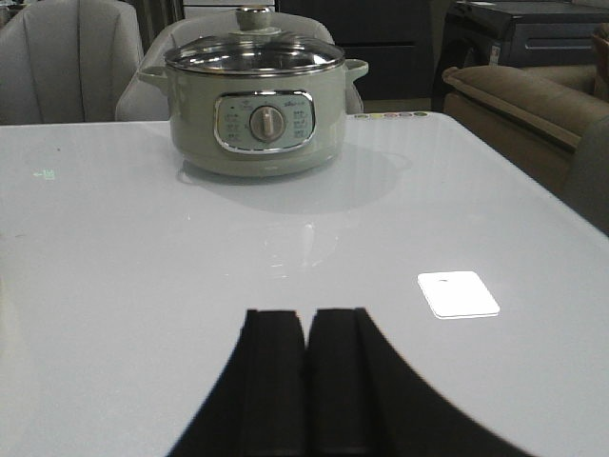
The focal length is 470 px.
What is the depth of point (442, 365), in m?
0.334
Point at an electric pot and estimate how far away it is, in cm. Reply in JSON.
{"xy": [254, 92], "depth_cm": 53.4}
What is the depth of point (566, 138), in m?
1.099
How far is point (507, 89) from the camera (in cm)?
136.4
